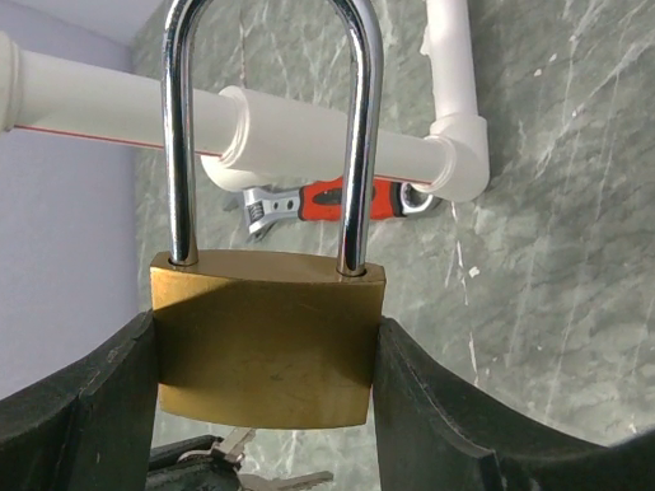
1. Estimate how far from the lens the point at column 445, row 360 is. (Unit: mm)
359 mm or so.
2. Tell me the distance from the viewpoint to the point at column 17, row 358. (Unit: mm)
That's 632 mm.
3. Distance, the point at column 223, row 210 to the point at column 129, row 407 in mm?
481 mm
4. Does the camera see the point at column 36, row 90 from a shorter distance than the point at column 223, row 210? True or false?
true
5. Looking at this photo, is the point at column 478, row 149 farther from the camera than the point at column 129, row 407? True or false?
true
6. Camera-to-point at column 270, row 305 range in mm?
Approximately 130 mm.
7. Can you measure the point at column 445, row 360 to the point at column 36, row 90 in mm?
That's roughly 283 mm.
